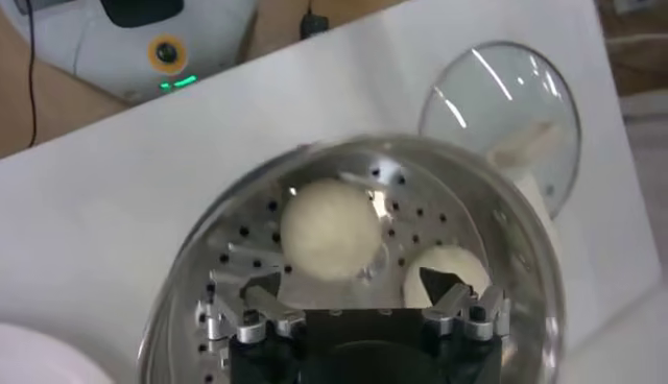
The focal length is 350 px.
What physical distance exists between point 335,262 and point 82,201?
0.287 m

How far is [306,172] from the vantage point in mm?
271

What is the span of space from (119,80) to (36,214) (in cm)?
62.0

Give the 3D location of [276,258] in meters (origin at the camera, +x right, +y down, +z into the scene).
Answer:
(-0.047, 0.047, 0.268)

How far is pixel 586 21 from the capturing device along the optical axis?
53.7cm

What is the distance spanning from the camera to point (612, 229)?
0.578 metres

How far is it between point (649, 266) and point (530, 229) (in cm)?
56.5

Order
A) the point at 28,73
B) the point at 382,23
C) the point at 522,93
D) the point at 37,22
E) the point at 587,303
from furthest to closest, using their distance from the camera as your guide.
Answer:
the point at 28,73 → the point at 37,22 → the point at 587,303 → the point at 522,93 → the point at 382,23

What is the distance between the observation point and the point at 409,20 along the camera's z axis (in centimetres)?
45.1

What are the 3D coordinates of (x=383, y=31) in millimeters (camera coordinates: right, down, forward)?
(60, -214, 441)

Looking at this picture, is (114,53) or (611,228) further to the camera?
(114,53)

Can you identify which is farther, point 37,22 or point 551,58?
point 37,22

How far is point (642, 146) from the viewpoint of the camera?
105.0cm

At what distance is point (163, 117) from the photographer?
1.213 feet

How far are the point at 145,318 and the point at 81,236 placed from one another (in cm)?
11.0

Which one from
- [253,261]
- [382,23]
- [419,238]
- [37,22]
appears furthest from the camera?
[37,22]

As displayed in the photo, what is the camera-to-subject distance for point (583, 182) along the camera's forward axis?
0.555m

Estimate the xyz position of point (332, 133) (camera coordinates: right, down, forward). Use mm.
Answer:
(-5, -81, 427)

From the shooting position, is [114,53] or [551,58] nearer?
[551,58]

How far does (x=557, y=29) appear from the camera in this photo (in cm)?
52.3

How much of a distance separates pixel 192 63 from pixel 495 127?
28.86 inches

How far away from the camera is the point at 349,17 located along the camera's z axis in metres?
1.205

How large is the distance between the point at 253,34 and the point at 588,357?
47.09 inches
